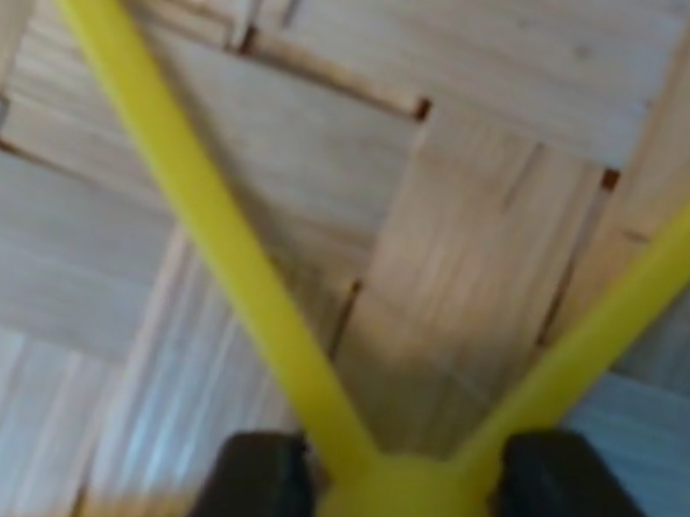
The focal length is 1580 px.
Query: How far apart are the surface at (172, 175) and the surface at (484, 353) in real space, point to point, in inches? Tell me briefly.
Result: Just about 1.1 inches.
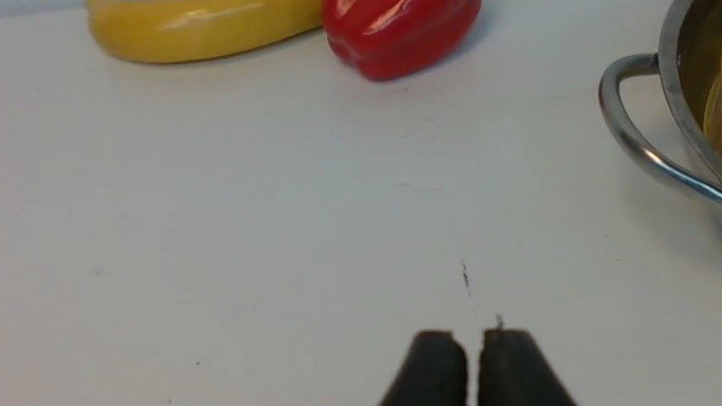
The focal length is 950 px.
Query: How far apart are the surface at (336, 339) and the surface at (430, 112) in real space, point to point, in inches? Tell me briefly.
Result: Just about 5.9 inches.
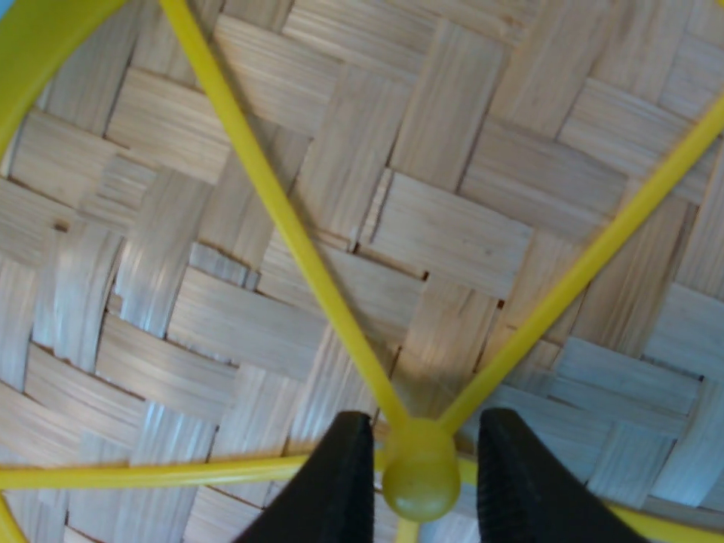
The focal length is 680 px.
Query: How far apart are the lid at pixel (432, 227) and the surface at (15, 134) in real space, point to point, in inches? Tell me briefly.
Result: Just about 3.3 inches.
